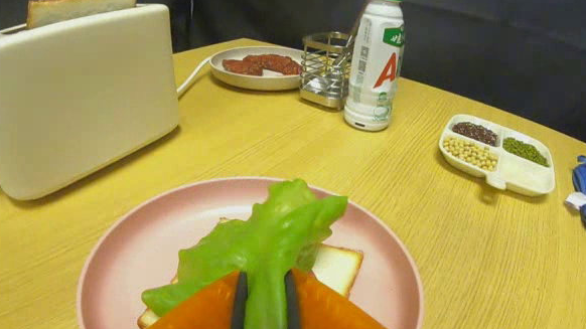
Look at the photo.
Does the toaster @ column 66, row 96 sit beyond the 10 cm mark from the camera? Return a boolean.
true
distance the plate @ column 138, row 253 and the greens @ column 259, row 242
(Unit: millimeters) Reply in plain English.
Measured point to point, the plate @ column 138, row 253 and the greens @ column 259, row 242 are 108 mm apart.
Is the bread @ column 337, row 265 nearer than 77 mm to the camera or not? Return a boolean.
false
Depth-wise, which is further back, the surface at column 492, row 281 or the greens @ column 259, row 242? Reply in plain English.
Looking at the surface at column 492, row 281 and the greens @ column 259, row 242, the one further back is the surface at column 492, row 281.
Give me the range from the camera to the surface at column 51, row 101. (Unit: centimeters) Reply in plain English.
Measured from the camera, the surface at column 51, row 101 is 21 cm away.
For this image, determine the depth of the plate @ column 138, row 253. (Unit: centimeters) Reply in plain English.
From the viewpoint of this photo, the plate @ column 138, row 253 is 21 cm away.
